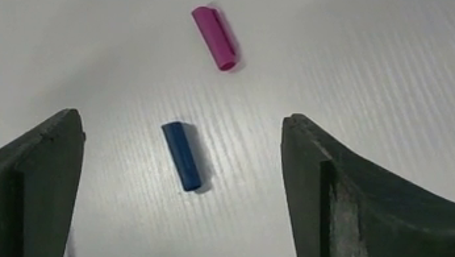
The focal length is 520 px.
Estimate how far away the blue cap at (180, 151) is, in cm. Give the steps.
Real span: about 3.9 cm
Edge pixels: (171, 123), (193, 189)
Span in pixels = sqrt((193 - 171)^2 + (189 - 123)^2) = 70 px
Depth = focal length * real span / span in pixels = 520 * 3.9 / 70 = 29.0 cm
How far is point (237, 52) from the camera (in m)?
0.299
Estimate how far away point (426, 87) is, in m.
0.243
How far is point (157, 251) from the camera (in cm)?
29.1
